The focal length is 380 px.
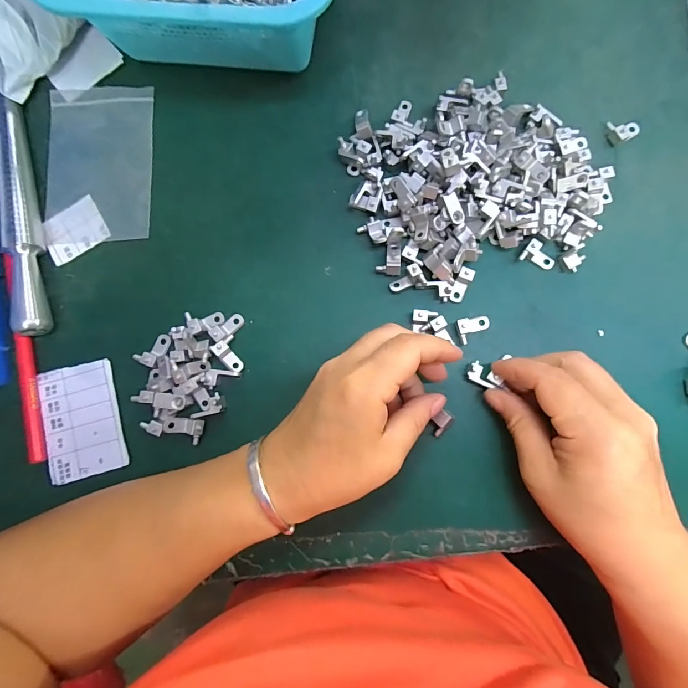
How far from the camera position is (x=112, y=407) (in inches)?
10.71

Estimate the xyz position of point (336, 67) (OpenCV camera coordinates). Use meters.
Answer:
(-0.006, -0.215, 0.287)

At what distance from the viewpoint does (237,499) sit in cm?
19.9

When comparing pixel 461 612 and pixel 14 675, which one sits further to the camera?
pixel 461 612

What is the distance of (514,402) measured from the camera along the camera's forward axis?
9.12 inches

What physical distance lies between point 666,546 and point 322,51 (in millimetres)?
384

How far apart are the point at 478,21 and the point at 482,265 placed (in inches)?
7.72

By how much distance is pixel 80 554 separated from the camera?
19.6 cm

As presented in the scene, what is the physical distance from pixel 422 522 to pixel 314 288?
17.5 centimetres

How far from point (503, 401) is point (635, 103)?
0.245 metres

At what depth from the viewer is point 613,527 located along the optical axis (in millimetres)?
182

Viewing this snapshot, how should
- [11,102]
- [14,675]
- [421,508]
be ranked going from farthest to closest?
[11,102] > [421,508] > [14,675]

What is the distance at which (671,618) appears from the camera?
0.590 ft

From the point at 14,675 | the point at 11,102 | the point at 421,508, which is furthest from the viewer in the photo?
the point at 11,102

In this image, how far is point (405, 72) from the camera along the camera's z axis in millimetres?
284

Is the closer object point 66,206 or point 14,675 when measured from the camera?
point 14,675

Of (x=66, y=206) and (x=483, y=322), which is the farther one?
(x=66, y=206)

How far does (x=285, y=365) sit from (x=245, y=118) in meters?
0.196

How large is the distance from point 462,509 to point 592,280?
0.591 feet

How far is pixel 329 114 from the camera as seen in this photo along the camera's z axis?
0.942ft

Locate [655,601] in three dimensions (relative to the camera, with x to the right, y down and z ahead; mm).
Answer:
(150, 124, 182)

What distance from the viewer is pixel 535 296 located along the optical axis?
25.9cm

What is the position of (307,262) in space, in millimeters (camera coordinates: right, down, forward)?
(-26, -59, 272)
